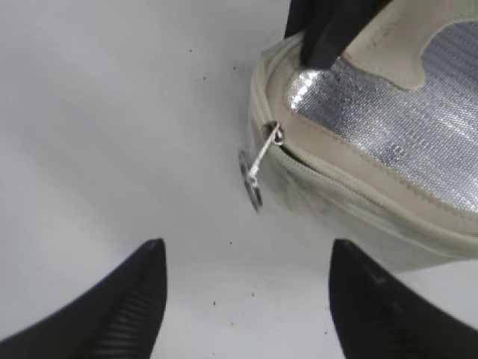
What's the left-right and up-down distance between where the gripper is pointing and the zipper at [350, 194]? Right: 4.4cm; up: 1.0cm.
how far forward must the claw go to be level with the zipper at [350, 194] 4.2cm.
